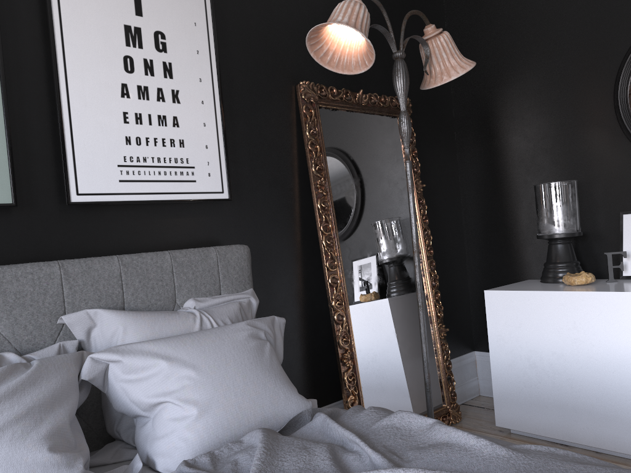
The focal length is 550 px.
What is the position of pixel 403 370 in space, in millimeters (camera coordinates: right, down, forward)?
(543, 756, 3355)

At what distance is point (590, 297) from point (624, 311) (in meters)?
0.17

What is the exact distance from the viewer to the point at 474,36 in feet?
13.0

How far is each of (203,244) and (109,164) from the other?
59 cm

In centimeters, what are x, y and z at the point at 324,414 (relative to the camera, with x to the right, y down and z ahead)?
(3, 55, 182)

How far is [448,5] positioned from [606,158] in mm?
1681

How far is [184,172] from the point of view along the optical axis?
2.57 m

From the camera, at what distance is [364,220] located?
3307 millimetres

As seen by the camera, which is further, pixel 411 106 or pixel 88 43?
pixel 411 106

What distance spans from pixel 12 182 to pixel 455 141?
309cm

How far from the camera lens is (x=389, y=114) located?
11.7 feet

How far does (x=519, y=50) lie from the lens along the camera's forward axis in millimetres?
3734

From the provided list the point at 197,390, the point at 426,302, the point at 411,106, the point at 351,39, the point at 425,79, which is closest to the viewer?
the point at 197,390

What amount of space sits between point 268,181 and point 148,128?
73 cm

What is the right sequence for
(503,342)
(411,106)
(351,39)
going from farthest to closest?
(411,106), (503,342), (351,39)

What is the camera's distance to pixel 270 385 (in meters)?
1.94

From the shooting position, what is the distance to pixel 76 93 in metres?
2.26

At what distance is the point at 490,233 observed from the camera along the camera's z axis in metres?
4.00

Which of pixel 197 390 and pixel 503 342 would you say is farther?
pixel 503 342

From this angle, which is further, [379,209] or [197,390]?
[379,209]

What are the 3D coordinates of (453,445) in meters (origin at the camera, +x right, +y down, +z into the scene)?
(0.38, 0.54, 1.49)

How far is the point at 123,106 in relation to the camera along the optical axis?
94.1 inches

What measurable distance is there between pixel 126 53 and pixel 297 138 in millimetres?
1040
